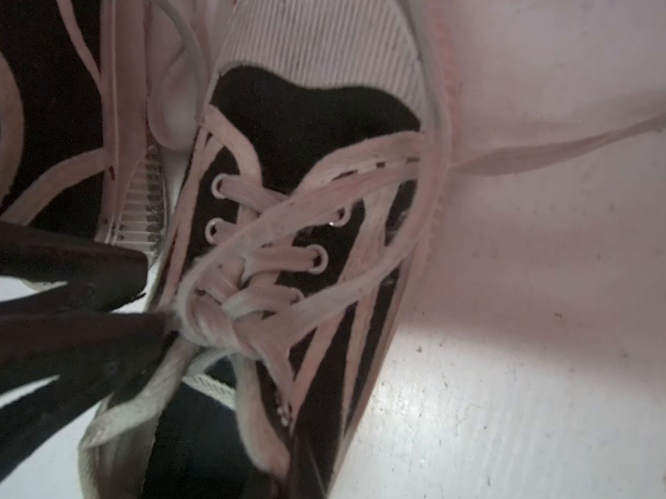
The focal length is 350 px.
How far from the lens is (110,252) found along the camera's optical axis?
104 millimetres

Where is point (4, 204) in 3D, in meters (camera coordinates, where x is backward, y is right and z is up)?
(-0.114, -0.120, 0.016)

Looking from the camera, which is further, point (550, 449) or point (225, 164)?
point (550, 449)

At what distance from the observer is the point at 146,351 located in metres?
0.10

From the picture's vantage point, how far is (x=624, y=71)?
135 mm

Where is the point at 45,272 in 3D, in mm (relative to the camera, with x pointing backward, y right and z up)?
(-90, -82, -6)

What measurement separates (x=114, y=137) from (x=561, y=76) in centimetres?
18.0

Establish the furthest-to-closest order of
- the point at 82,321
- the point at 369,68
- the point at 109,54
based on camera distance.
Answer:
1. the point at 109,54
2. the point at 369,68
3. the point at 82,321

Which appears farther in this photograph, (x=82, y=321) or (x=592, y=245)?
(x=592, y=245)

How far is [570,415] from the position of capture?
0.15m

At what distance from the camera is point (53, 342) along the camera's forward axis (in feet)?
0.25

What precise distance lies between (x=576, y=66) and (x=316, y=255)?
112 mm

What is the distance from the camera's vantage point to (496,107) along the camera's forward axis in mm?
142

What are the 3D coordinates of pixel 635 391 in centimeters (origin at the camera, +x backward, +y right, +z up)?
(-14.3, 11.0, -4.9)

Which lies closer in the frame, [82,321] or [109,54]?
[82,321]

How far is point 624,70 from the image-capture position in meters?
0.14

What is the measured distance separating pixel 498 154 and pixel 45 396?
168mm

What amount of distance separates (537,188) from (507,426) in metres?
0.09

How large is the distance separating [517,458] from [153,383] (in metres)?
0.15

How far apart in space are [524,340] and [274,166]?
0.12 m

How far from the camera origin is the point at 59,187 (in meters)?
0.13

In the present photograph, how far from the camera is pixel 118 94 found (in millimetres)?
148

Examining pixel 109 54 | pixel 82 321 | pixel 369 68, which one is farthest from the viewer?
pixel 109 54
